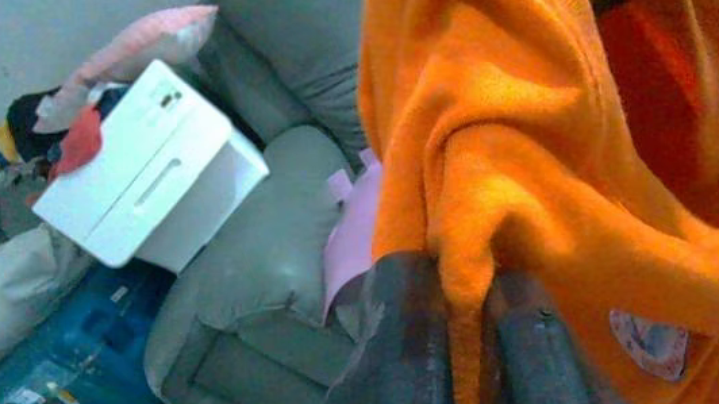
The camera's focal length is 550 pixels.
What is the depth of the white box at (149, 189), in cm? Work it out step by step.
True size ≈ 33.4 cm
Endpoints: (95, 255), (216, 110)
Size in pixels = √((216 - 95)² + (255 - 110)²) = 189 px
Depth = focal length × true size / size in pixels = 550 × 33.4 / 189 = 97.2 cm
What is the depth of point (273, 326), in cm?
89.6
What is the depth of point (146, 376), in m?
0.988
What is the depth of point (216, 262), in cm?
94.7
